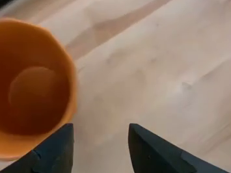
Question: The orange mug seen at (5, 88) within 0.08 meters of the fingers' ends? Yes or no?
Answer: no

